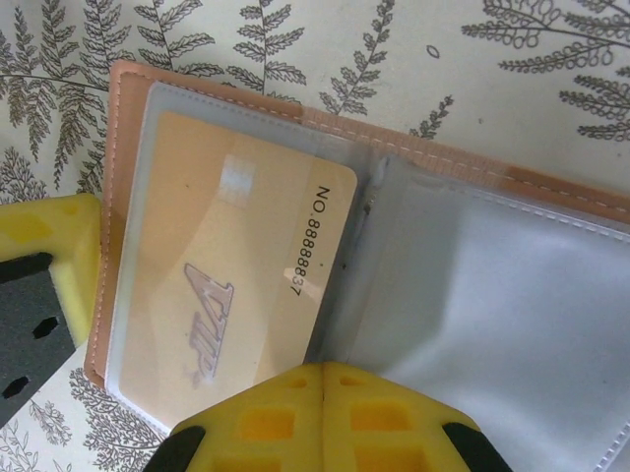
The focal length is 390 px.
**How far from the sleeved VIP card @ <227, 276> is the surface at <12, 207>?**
That's roughly 6 centimetres.

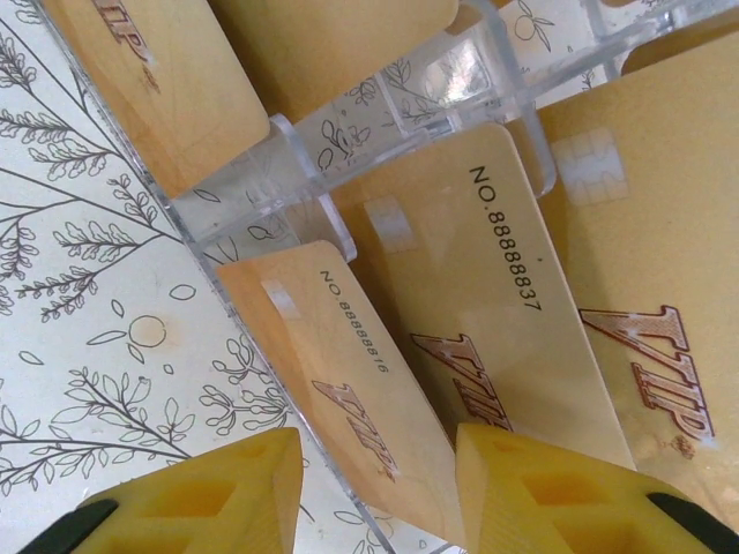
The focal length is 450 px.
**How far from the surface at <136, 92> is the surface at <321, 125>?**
That's roughly 5 centimetres.

